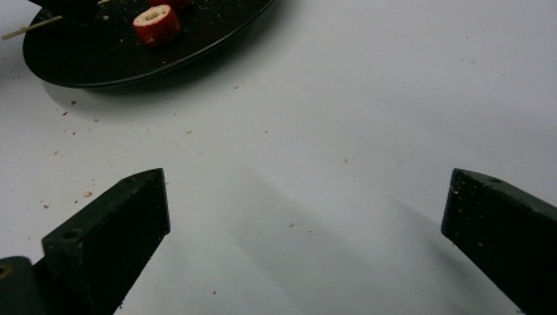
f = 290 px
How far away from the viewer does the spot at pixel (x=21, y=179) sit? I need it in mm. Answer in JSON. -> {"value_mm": 164}
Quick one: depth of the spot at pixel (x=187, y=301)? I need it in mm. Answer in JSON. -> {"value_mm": 110}
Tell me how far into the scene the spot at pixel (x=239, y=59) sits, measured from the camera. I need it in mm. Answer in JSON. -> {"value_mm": 186}
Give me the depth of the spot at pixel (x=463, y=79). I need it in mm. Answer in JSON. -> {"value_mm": 143}
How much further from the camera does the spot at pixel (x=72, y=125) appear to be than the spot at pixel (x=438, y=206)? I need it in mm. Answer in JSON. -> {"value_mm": 71}
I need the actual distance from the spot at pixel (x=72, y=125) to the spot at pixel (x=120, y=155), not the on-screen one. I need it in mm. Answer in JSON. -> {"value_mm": 53}
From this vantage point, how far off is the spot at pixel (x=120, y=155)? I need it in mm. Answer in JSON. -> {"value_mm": 160}
